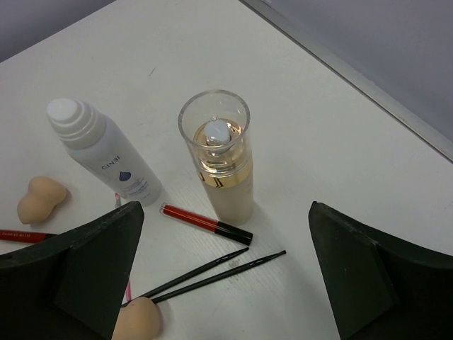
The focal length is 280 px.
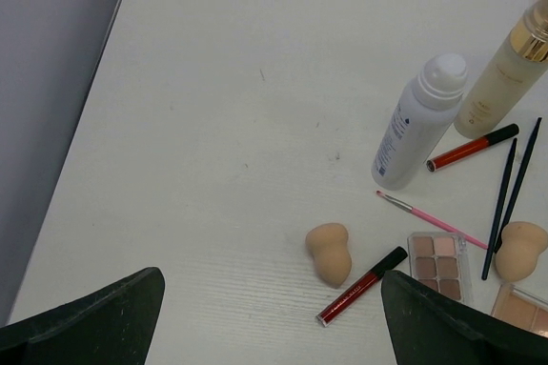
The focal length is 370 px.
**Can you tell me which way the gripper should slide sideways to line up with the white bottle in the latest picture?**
Right.

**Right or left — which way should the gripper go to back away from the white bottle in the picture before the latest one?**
Right.

